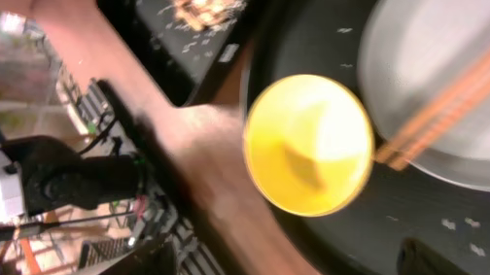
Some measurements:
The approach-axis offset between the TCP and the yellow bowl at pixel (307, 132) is 8.6 in.
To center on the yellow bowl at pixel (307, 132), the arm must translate right.
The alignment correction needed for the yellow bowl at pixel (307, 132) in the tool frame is 0.9 in to the right and 2.3 in down.
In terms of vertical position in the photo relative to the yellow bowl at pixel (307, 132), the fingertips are further down.
